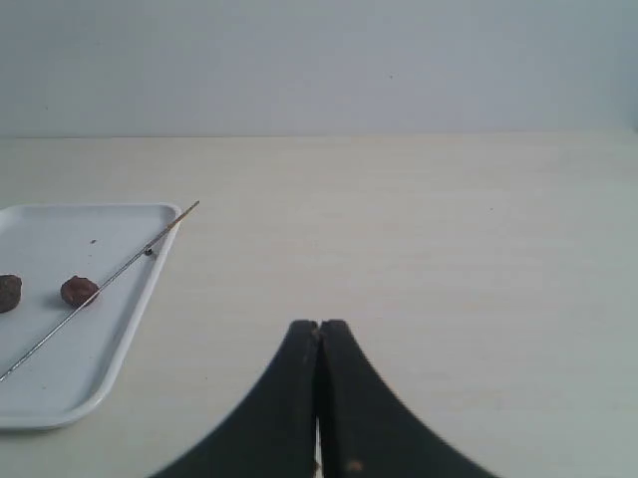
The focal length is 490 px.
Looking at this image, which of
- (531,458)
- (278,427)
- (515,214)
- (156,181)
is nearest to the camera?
(278,427)

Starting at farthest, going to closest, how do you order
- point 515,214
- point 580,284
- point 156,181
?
point 156,181 → point 515,214 → point 580,284

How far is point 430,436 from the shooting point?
0.07 metres

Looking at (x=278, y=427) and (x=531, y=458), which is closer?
(x=278, y=427)

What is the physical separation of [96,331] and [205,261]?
0.11 m

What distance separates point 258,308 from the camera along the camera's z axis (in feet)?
1.25

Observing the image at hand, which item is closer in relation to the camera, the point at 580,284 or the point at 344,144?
the point at 580,284

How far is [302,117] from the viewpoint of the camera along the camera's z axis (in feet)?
2.15

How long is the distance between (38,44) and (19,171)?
0.517ft

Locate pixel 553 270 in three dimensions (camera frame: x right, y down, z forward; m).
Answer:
(0.200, 0.043, 0.420)

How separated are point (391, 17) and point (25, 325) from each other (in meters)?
0.49

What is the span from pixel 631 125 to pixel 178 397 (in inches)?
26.24

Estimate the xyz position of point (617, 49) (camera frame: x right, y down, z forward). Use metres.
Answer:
(0.366, -0.208, 0.605)

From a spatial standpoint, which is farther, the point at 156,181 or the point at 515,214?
the point at 156,181

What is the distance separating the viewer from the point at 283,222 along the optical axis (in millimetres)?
486

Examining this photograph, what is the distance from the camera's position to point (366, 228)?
0.47m

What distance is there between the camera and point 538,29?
58.9 centimetres

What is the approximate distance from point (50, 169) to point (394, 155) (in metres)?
0.41

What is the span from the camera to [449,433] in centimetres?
29.1

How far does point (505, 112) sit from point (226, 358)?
1.638 ft

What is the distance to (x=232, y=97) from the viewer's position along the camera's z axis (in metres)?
0.64

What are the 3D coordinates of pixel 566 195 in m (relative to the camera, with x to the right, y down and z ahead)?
(0.264, -0.025, 0.525)

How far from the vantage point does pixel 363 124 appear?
0.66 m
